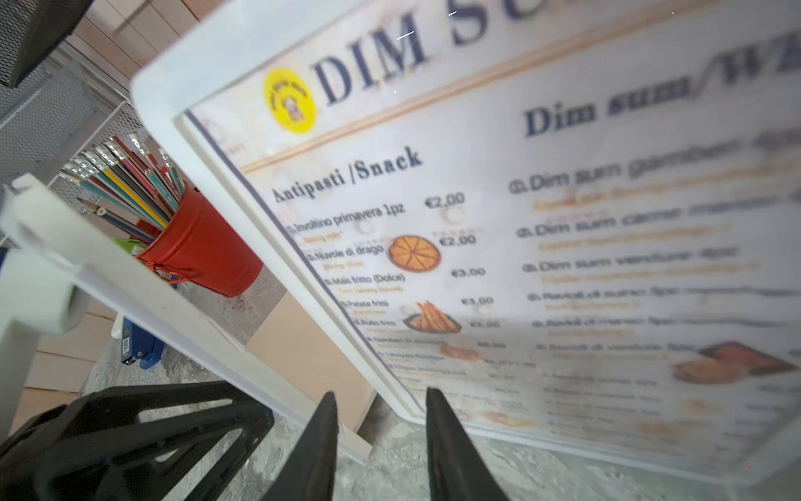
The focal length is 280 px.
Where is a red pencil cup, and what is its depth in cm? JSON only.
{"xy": [198, 249], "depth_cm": 31.1}
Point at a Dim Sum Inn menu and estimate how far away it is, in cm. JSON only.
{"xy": [524, 173], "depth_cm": 6.3}
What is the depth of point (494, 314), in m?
0.095
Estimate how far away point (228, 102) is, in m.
0.069
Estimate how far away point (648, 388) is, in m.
0.099
